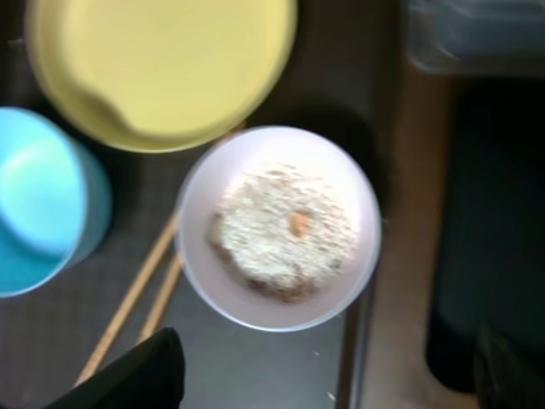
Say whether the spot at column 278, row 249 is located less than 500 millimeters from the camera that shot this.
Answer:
yes
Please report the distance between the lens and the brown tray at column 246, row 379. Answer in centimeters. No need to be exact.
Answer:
30 centimeters
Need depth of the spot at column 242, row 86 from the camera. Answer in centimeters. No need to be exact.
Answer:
30 centimeters
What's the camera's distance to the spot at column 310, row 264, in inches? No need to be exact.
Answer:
11 inches
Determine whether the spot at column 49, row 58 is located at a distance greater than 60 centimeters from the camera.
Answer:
no
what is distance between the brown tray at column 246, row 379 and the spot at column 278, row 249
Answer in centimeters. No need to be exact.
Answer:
10 centimeters
